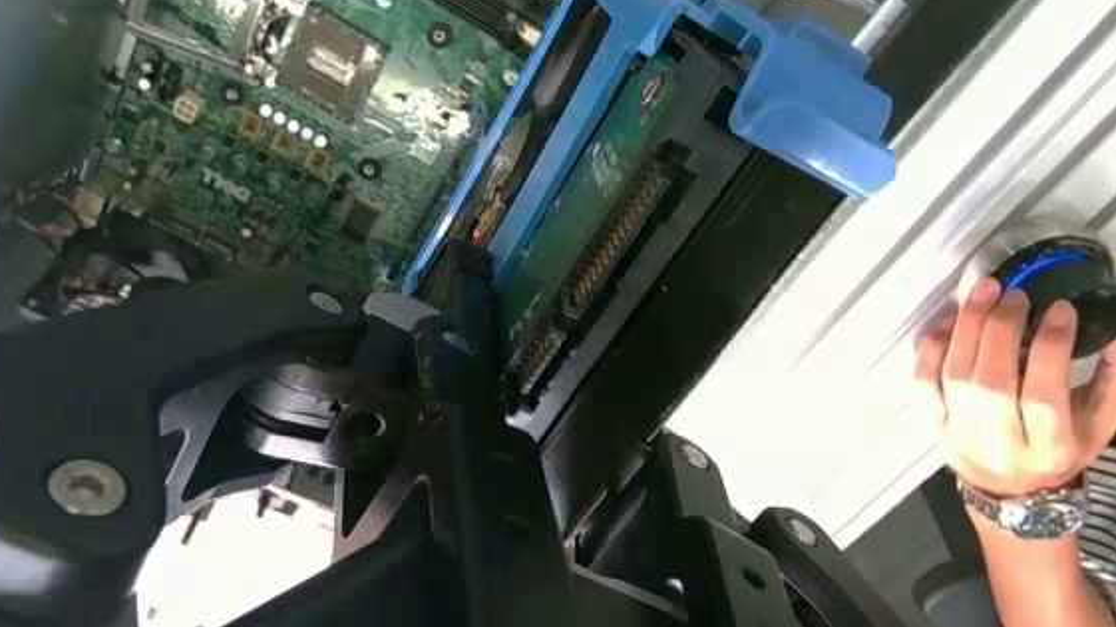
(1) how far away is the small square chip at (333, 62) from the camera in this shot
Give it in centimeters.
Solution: Depth: 37 centimeters.
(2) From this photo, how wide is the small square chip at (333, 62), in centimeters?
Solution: Something like 4 centimeters.
